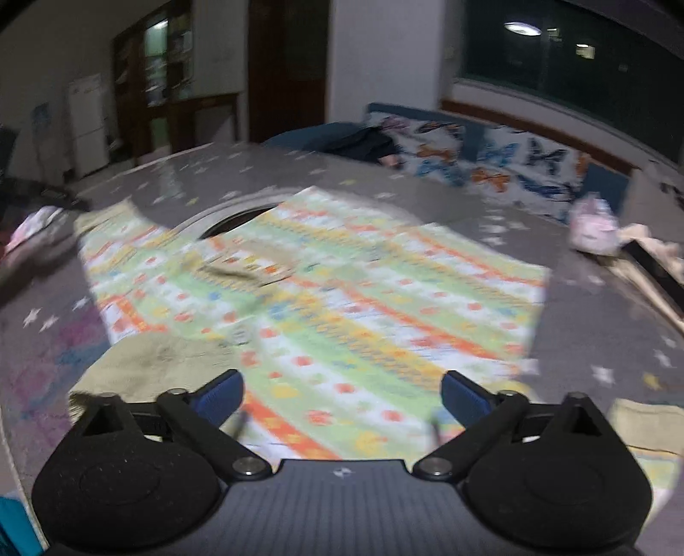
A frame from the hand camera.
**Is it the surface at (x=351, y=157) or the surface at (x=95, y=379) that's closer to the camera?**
surface at (x=95, y=379)

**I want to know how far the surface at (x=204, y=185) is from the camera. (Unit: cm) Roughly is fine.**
47

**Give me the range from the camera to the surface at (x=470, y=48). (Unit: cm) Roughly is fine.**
180

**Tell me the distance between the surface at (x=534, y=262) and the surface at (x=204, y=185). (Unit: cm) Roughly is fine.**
50

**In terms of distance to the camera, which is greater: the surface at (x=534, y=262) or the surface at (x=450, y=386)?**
surface at (x=534, y=262)

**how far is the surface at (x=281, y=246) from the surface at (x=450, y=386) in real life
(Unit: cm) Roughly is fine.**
24

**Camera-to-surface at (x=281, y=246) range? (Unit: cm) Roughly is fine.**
31

